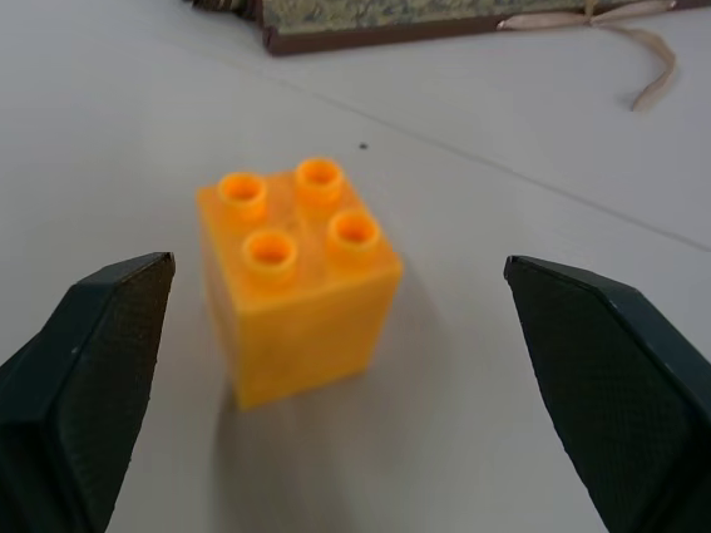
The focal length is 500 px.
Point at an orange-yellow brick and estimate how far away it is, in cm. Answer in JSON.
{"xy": [292, 282], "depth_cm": 9.5}
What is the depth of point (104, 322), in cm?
6.9
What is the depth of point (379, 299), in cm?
10.2
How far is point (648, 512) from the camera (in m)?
0.062
